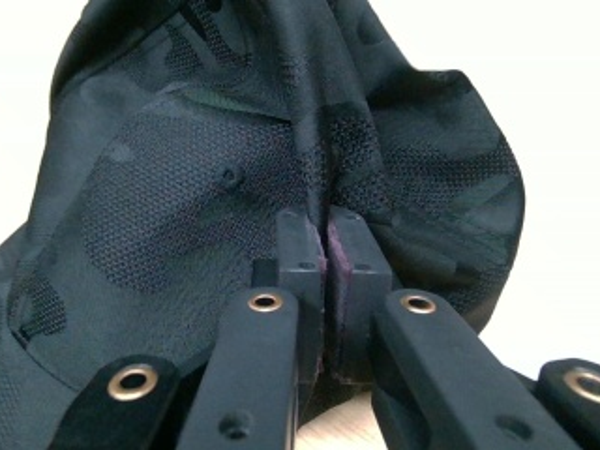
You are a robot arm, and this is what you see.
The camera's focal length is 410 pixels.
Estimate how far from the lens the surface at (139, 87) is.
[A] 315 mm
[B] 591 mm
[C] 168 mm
[C] 168 mm
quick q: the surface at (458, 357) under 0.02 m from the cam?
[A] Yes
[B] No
[B] No
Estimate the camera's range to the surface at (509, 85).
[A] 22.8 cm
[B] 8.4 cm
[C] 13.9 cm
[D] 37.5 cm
[A] 22.8 cm
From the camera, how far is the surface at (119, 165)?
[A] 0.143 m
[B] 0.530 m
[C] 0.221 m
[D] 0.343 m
[A] 0.143 m
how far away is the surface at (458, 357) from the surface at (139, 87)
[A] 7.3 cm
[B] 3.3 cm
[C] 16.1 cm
[C] 16.1 cm
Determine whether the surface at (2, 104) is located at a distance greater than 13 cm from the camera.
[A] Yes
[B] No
[A] Yes
